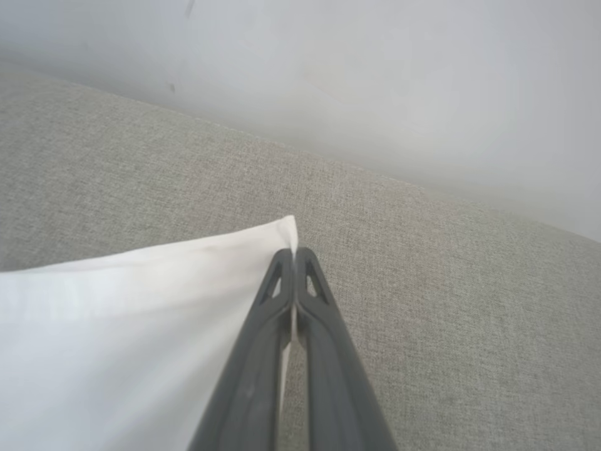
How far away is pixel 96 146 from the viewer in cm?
18.0

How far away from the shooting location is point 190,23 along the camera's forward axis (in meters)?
0.273

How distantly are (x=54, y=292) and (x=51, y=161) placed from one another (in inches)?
3.24

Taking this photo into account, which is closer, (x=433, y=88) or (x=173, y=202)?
(x=173, y=202)

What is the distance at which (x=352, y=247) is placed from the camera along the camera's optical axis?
173 mm

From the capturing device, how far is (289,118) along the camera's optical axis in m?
0.329

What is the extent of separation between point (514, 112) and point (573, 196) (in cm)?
14.4

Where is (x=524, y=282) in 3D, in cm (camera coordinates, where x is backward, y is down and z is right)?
(-18.8, 3.6, 14.2)

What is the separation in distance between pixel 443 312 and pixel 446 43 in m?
0.211

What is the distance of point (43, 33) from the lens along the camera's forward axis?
30.2cm

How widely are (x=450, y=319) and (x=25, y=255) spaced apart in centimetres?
20.7

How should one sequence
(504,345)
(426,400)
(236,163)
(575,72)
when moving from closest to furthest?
(426,400) → (504,345) → (236,163) → (575,72)

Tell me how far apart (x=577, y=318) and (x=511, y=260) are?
52 mm

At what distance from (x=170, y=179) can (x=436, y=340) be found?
0.167 metres

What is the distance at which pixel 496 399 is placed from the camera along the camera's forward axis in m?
0.139

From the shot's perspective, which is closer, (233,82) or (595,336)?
(595,336)

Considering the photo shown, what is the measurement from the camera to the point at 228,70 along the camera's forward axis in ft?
0.984

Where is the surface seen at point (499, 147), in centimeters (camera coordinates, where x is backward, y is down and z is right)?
(-30.8, -7.8, 19.8)

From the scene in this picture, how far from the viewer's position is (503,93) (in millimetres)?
268

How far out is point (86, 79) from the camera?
1.100 ft

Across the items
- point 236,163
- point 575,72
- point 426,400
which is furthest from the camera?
point 575,72

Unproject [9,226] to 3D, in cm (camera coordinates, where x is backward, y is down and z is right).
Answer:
(-14.0, 0.0, -13.4)

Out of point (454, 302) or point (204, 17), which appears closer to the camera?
point (454, 302)
